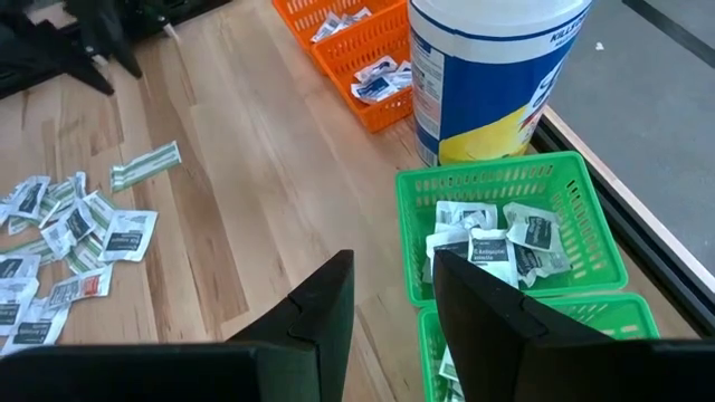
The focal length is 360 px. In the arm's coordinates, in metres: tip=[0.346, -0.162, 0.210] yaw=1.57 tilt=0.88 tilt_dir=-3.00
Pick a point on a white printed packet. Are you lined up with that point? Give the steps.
White printed packet: pixel (132, 223)
Going straight down, the gripper lands at: (419, 338)
Gap right in the picture ≈ -0.298 m
Gap up in the picture ≈ 0.128 m
Picture right, in the arm's axes = (cos(yaw), sin(yaw)) = (cos(1.57), sin(1.57)) = (0.001, 1.000)
Picture up, in the arm's axes = (-sin(yaw), cos(yaw)) = (-1.000, 0.001)
Move = gap right × picture right + gap up × picture up = -0.298 × (0.001, 1.000) + 0.128 × (-1.000, 0.001) = (-0.128, -0.298) m
Target = tip + move = (0.346, -0.162) + (-0.128, -0.298) = (0.218, -0.460) m
Length of the move = √((-0.128)² + (-0.298)²) = 0.324 m
Lined up (within 0.02 m)? 0.324 ≥ 0.02, so no
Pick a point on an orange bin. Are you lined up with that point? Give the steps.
Orange bin: pixel (375, 38)
Going straight down, the gripper lands at: (419, 338)
Gap right in the picture ≈ -0.025 m
Gap up in the picture ≈ 0.328 m
Picture right, in the arm's axes = (cos(yaw), sin(yaw)) = (cos(1.57), sin(1.57)) = (0.001, 1.000)
Picture up, in the arm's axes = (-sin(yaw), cos(yaw)) = (-1.000, 0.001)
Move = gap right × picture right + gap up × picture up = -0.025 × (0.001, 1.000) + 0.328 × (-1.000, 0.001) = (-0.328, -0.025) m
Target = tip + move = (0.346, -0.162) + (-0.328, -0.025) = (0.018, -0.187) m
Length of the move = √((-0.328)² + (-0.025)²) = 0.329 m
Lined up (within 0.02 m)? 0.329 ≥ 0.02, so no
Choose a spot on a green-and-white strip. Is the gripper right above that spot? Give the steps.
Green-and-white strip: pixel (162, 158)
Going straight down, the gripper lands at: (419, 338)
Gap right in the picture ≈ -0.286 m
Gap up in the picture ≈ 0.212 m
Picture right, in the arm's axes = (cos(yaw), sin(yaw)) = (cos(1.57), sin(1.57)) = (0.001, 1.000)
Picture up, in the arm's axes = (-sin(yaw), cos(yaw)) = (-1.000, 0.001)
Move = gap right × picture right + gap up × picture up = -0.286 × (0.001, 1.000) + 0.212 × (-1.000, 0.001) = (-0.212, -0.286) m
Target = tip + move = (0.346, -0.162) + (-0.212, -0.286) = (0.134, -0.448) m
Length of the move = √((-0.212)² + (-0.286)²) = 0.356 m
Lined up (within 0.02 m)? 0.356 ≥ 0.02, so no
